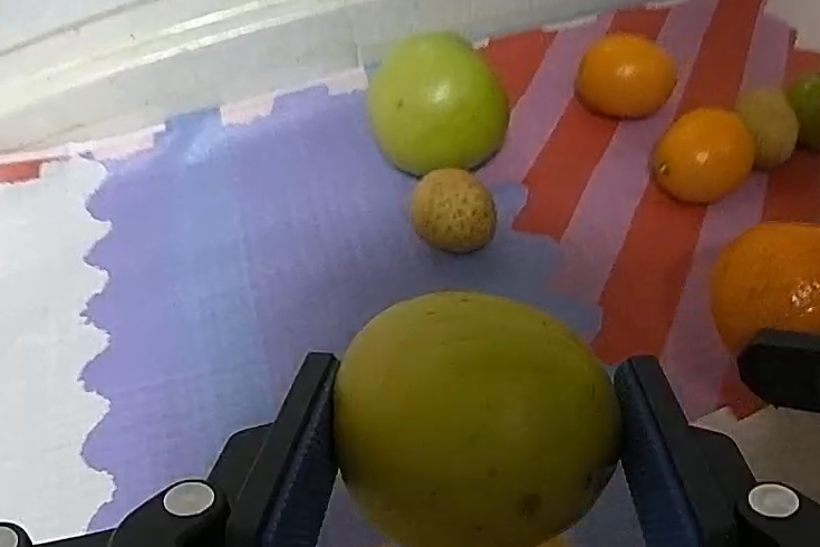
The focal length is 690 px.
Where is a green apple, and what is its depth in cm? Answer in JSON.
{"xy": [434, 105], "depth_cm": 21.6}
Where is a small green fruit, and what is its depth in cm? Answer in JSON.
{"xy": [819, 99], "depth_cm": 23.0}
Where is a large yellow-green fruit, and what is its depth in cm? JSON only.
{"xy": [478, 432], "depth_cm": 9.6}
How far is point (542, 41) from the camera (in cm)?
28.9
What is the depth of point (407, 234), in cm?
22.3
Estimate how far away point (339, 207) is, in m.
0.232
